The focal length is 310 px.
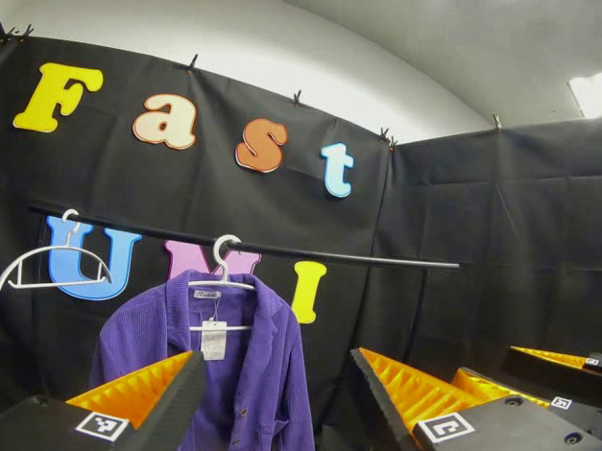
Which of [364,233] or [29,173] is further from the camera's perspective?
[364,233]

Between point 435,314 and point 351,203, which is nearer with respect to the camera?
point 435,314

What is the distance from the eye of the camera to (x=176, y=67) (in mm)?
1012

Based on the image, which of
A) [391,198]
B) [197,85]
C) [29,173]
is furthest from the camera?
[391,198]

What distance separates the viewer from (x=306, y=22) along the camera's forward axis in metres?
1.761

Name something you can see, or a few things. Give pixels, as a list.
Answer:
- black rail [337,257]
- white hanger [224,267]

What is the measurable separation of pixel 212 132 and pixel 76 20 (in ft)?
3.969

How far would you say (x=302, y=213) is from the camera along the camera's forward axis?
124.1cm

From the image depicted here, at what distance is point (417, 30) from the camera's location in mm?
1784

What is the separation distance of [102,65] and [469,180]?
150.5 cm

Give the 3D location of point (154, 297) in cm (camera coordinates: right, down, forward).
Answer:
(-23.3, 13.6, 44.1)

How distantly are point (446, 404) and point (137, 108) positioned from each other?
3.917 feet

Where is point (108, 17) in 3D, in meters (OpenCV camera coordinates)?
(-1.026, -1.278, 1.041)

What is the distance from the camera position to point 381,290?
4.575ft

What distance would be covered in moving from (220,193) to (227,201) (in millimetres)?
40

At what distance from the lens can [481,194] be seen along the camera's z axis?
3.339ft

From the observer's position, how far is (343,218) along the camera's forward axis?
1343 millimetres

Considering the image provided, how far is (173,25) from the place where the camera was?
1.262 meters
